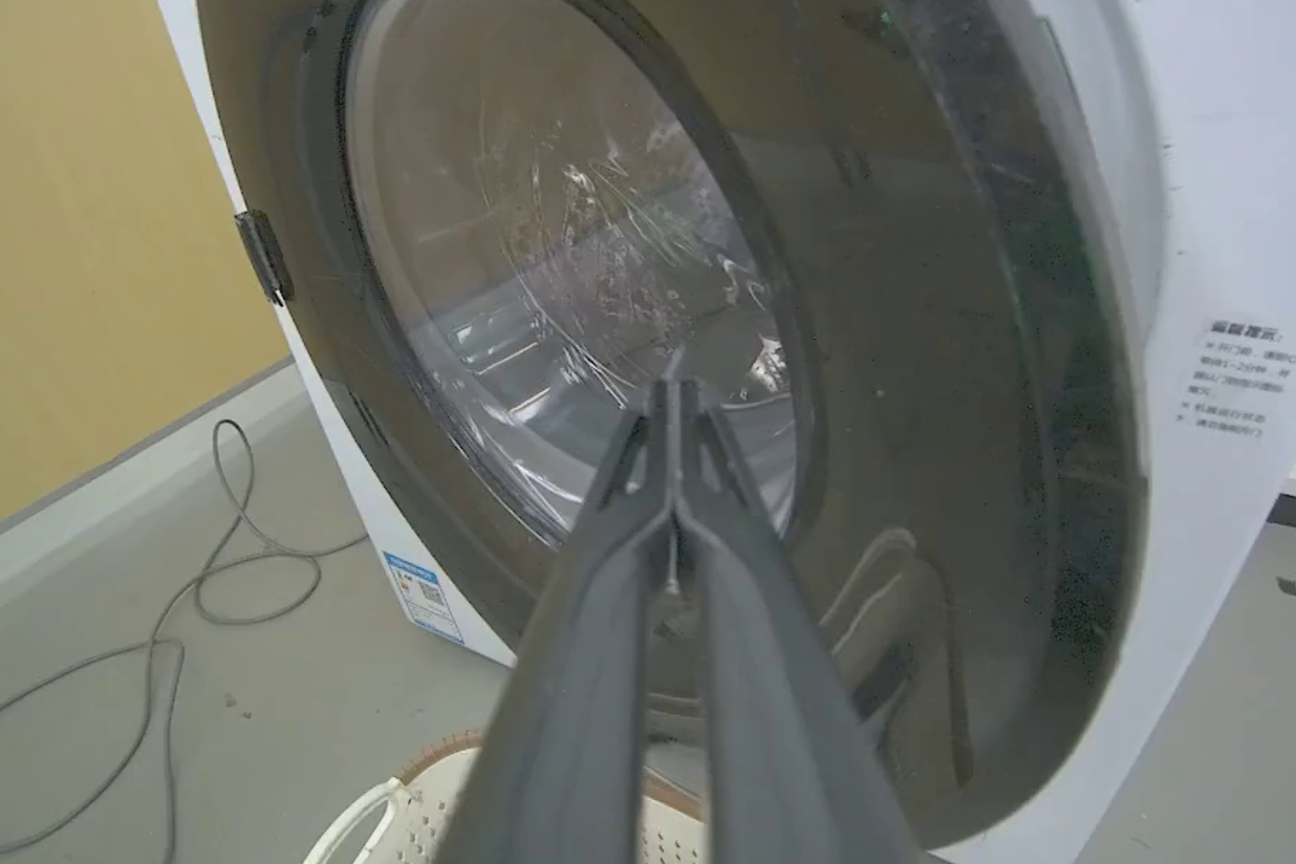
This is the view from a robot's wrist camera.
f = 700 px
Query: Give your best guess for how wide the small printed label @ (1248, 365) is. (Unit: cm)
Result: Approximately 3.2 cm
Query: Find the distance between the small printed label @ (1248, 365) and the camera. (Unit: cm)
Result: Approximately 24.8 cm
